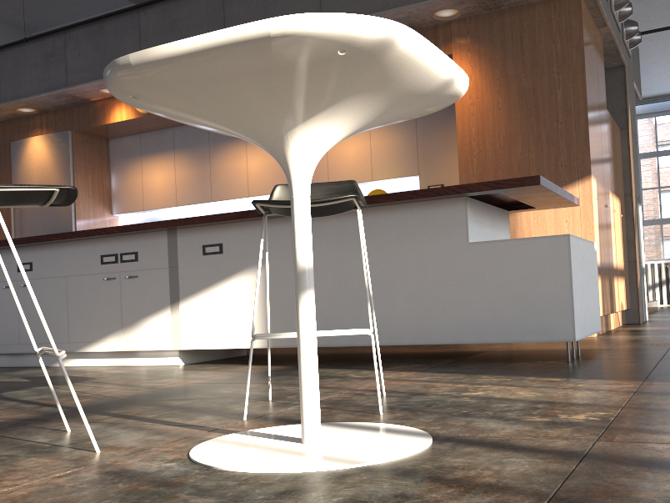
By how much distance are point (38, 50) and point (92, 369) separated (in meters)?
4.40

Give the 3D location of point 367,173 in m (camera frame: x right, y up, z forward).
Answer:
(0.32, 0.76, 7.28)

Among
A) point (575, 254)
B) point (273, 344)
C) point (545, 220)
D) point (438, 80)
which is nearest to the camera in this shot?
point (438, 80)

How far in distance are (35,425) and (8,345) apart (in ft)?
11.4

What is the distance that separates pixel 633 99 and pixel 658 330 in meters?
3.30

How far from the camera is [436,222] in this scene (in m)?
4.11

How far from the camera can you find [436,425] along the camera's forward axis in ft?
6.82

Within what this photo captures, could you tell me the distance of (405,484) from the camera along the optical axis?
1.43m

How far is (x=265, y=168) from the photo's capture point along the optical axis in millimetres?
7836

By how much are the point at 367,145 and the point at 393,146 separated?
0.29m

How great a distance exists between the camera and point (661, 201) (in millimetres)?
14023

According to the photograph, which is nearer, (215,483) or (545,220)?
(215,483)

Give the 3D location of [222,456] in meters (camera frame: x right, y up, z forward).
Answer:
(-0.27, -0.50, 1.78)

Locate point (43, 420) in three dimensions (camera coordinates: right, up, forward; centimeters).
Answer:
(-103, -60, 263)

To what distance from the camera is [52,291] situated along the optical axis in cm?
549

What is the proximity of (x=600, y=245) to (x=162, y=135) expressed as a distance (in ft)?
16.4

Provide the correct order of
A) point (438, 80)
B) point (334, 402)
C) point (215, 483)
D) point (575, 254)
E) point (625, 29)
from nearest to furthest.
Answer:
point (215, 483)
point (438, 80)
point (334, 402)
point (575, 254)
point (625, 29)

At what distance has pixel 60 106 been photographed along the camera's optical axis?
8409mm

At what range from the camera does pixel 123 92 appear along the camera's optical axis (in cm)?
182

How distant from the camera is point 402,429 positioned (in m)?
2.02

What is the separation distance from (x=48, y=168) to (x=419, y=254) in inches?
227

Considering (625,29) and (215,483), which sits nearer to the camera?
(215,483)
